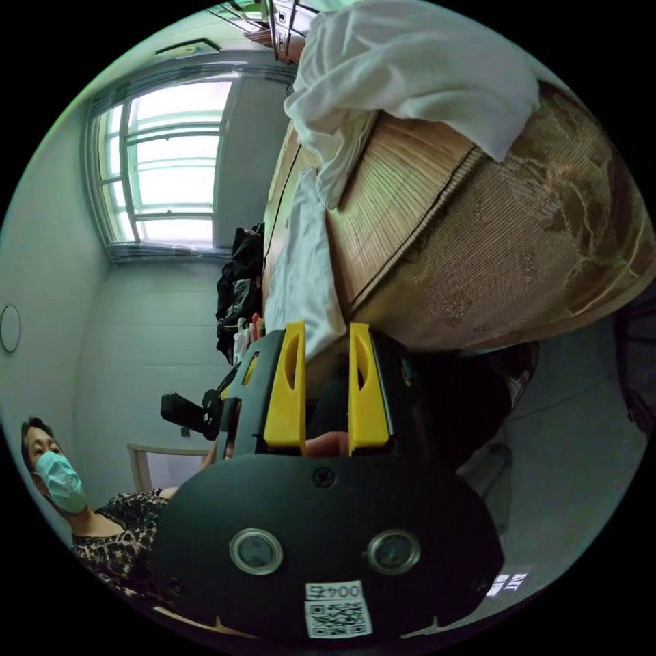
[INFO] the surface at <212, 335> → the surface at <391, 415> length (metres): 2.70
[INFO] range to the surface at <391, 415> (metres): 0.07
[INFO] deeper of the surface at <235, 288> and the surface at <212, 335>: surface at <212, 335>
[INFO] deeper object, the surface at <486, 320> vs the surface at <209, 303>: surface at <209, 303>
